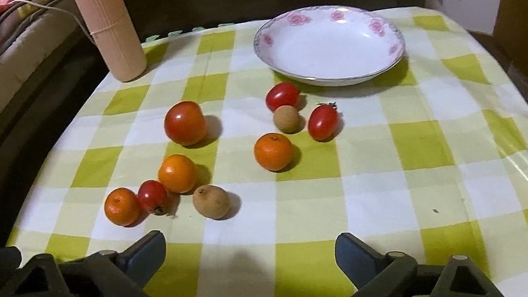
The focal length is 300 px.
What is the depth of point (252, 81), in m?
0.342
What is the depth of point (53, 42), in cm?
35.1
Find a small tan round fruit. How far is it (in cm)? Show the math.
Location: (212, 202)
Opposite edges: (193, 202), (229, 202)
Size in the image = 229 − 193 = 36 px
Actual size ≈ 2.9 cm
Depth = focal length × actual size ÷ size in the image = 300 × 2.9 ÷ 36 = 24.2 cm
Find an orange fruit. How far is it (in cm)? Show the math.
Location: (273, 152)
Opposite edges: (262, 136), (285, 167)
Size in the image = √((285 − 262)² + (167 − 136)²) = 39 px
Actual size ≈ 3.2 cm
Depth = focal length × actual size ÷ size in the image = 300 × 3.2 ÷ 39 = 24.6 cm
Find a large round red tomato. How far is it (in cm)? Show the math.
Location: (185, 123)
Opposite edges: (175, 104), (193, 144)
Size in the image = √((193 − 175)² + (144 − 104)²) = 44 px
Actual size ≈ 4.2 cm
Depth = focal length × actual size ÷ size in the image = 300 × 4.2 ÷ 44 = 28.6 cm
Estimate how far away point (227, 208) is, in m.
0.229
